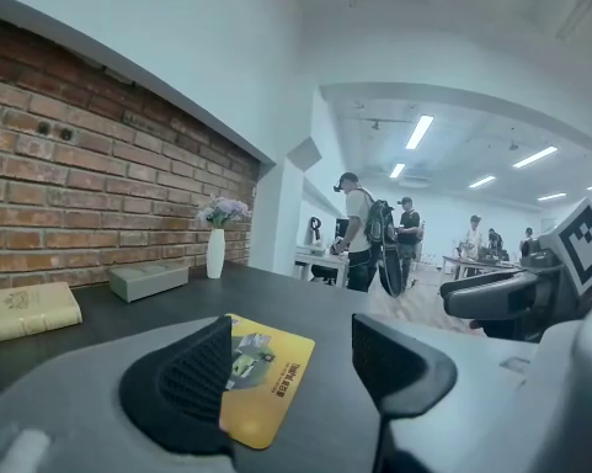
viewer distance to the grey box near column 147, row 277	0.5 metres
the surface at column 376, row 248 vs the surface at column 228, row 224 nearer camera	the surface at column 228, row 224
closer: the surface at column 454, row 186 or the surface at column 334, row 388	the surface at column 334, row 388
